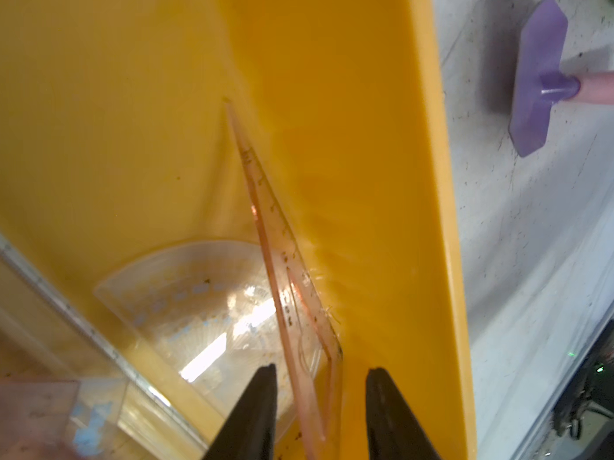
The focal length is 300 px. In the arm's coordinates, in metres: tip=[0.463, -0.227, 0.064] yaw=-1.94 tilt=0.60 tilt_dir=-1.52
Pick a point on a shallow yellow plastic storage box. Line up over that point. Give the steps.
Shallow yellow plastic storage box: at (436, 185)
Spot straight below the gripper: (284, 331)
Offset right in the picture ≈ 0.011 m
Offset up in the picture ≈ 0.062 m
Picture right, in the arm's axes = (cos(yaw), sin(yaw)) = (cos(-1.94), sin(-1.94)) = (-0.361, -0.933)
Picture up, in the arm's axes = (-sin(yaw), cos(yaw)) = (0.933, -0.361)
Move = offset right × picture right + offset up × picture up = 0.011 × (-0.361, -0.933) + 0.062 × (0.933, -0.361) = (0.054, -0.033) m
Goal = tip + move = (0.463, -0.227) + (0.054, -0.033) = (0.517, -0.260) m
Distance to move = √(0.054² + (-0.033)²) = 0.063 m
Lined up before moving (within 0.02 m)? 0.063 ≥ 0.02, so no
